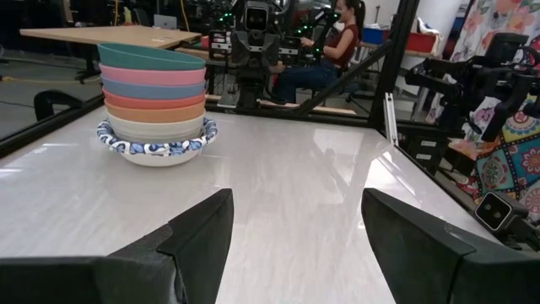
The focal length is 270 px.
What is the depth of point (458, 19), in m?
3.43
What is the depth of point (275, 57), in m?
0.61
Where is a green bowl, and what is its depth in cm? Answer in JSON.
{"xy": [124, 56], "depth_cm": 37.0}
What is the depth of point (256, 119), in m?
0.82
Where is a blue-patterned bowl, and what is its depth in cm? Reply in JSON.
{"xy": [167, 154], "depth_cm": 42.5}
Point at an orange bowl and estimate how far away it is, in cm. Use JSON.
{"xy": [180, 114], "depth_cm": 42.5}
